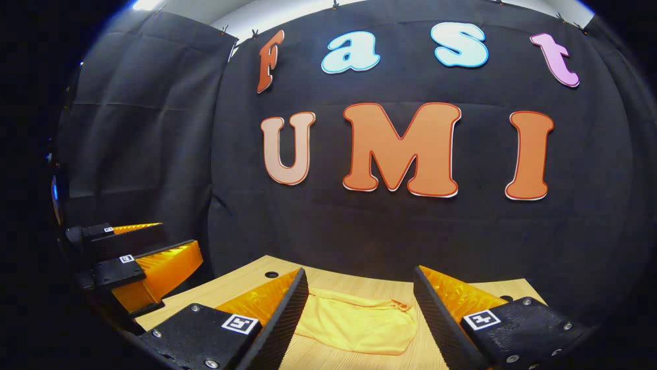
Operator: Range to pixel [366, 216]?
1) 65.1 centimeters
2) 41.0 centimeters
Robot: 1) 65.1 centimeters
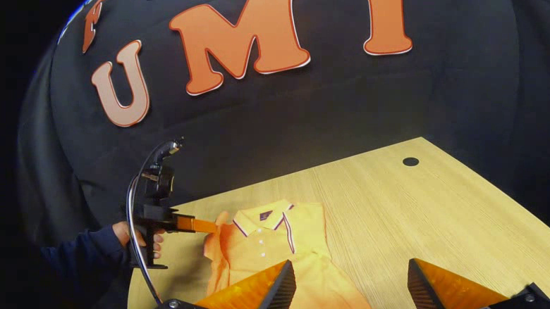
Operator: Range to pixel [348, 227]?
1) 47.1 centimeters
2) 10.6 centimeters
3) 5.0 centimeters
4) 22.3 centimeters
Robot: 1) 47.1 centimeters
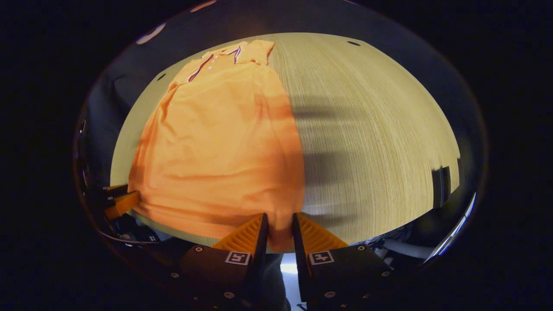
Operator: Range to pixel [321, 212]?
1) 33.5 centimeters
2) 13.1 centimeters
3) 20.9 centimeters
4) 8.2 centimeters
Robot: 2) 13.1 centimeters
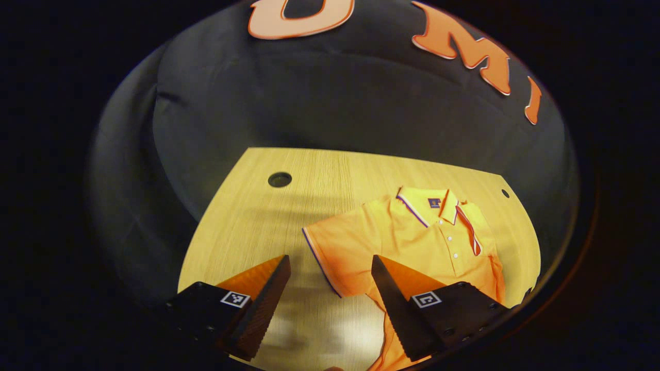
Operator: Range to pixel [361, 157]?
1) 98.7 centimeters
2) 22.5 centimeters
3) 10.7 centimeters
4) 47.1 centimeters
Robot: 4) 47.1 centimeters
